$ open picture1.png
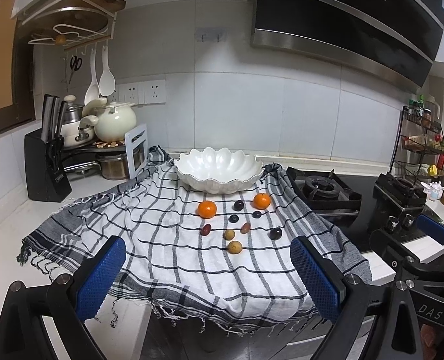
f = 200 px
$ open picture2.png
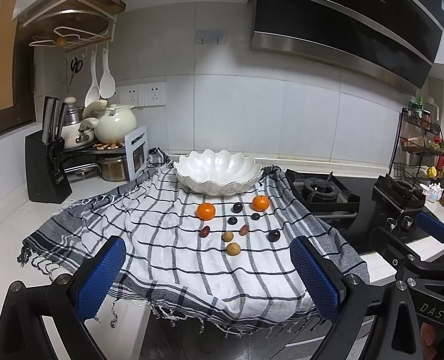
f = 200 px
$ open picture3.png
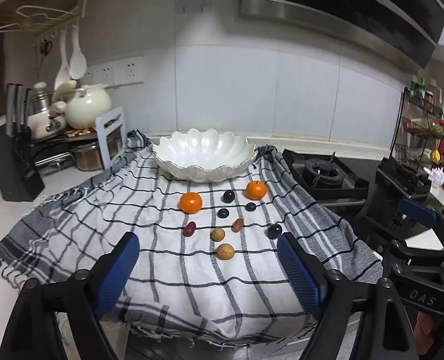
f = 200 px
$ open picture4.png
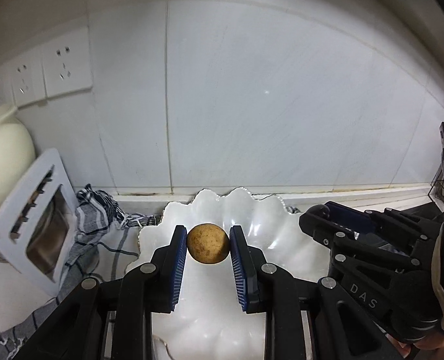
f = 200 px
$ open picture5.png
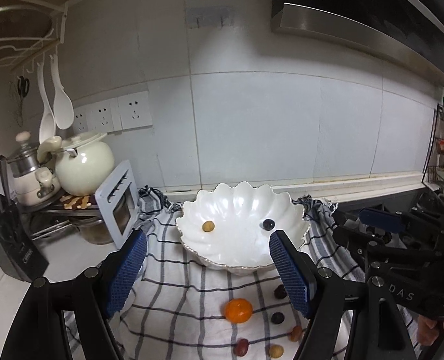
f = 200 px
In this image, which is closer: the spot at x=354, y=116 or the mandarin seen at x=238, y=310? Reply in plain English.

Checking the spot at x=354, y=116 against the mandarin seen at x=238, y=310, the one with less depth is the mandarin seen at x=238, y=310.

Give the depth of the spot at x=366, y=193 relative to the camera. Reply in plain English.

Along the camera's viewing axis, the spot at x=366, y=193 is 0.568 metres out.

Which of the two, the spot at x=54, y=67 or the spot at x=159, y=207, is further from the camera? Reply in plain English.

Comparing the spot at x=159, y=207 and the spot at x=54, y=67, the more distant object is the spot at x=159, y=207.

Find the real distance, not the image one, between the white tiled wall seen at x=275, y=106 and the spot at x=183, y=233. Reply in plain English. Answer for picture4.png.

The segment joining the white tiled wall seen at x=275, y=106 and the spot at x=183, y=233 has a length of 0.235 metres.

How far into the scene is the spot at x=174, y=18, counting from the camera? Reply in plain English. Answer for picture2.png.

In camera coordinates, the spot at x=174, y=18 has a depth of 0.541 metres.

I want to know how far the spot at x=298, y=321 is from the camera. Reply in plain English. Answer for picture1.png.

By my estimate, the spot at x=298, y=321 is 0.309 metres from the camera.

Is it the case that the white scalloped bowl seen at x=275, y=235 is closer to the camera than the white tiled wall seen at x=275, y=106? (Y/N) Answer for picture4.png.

N

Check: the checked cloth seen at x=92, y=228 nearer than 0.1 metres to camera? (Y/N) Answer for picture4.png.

N

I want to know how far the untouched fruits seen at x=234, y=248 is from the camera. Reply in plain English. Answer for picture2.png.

The depth of the untouched fruits seen at x=234, y=248 is 0.366 metres.

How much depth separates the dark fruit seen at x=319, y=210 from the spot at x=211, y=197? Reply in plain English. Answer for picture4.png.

The depth offset of the spot at x=211, y=197 relative to the dark fruit seen at x=319, y=210 is 0.161 metres.

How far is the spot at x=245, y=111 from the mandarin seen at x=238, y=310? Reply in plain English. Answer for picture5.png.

The Euclidean distance from the spot at x=245, y=111 to the mandarin seen at x=238, y=310 measures 0.423 metres.

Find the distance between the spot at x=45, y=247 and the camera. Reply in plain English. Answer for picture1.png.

The spot at x=45, y=247 appears at a camera distance of 0.301 metres.

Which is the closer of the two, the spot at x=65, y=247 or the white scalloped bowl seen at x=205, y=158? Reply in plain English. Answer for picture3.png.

Of the spot at x=65, y=247 and the white scalloped bowl seen at x=205, y=158, the lower depth value goes to the spot at x=65, y=247.

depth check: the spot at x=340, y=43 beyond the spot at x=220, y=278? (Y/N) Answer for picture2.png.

Y

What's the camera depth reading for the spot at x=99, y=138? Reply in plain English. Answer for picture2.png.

The camera is separated from the spot at x=99, y=138 by 0.577 metres.

